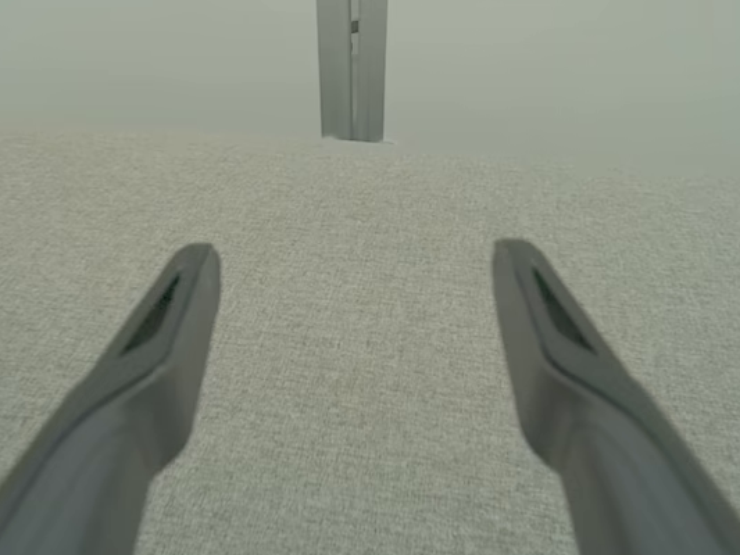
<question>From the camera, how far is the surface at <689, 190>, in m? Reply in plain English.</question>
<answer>The camera sees the surface at <689, 190> at a depth of 0.438 m.</answer>
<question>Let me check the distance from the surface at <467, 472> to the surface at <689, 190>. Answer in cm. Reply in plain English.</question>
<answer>The real-world distance between the surface at <467, 472> and the surface at <689, 190> is approximately 27.9 cm.</answer>
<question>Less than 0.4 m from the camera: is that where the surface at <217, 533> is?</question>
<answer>yes</answer>
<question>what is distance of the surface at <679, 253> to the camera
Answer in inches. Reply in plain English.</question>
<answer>The estimated depth of the surface at <679, 253> from the camera is 14.6 in.</answer>
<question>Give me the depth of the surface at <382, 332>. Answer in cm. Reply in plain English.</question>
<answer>From the lens, the surface at <382, 332> is about 30.7 cm away.</answer>
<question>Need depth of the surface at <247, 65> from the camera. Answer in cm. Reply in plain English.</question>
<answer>The z-distance from the camera to the surface at <247, 65> is 78.6 cm.</answer>
